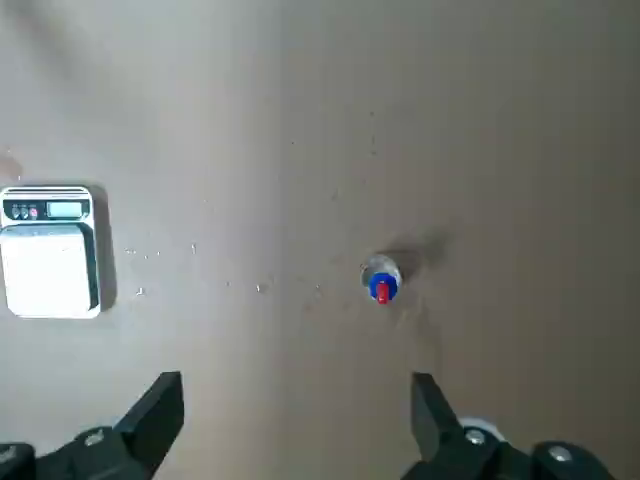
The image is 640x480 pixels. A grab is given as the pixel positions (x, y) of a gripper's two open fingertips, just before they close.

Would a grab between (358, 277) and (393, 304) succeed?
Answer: Yes

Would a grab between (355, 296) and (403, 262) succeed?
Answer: Yes

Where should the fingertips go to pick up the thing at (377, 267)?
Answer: [[359, 287], [403, 272]]

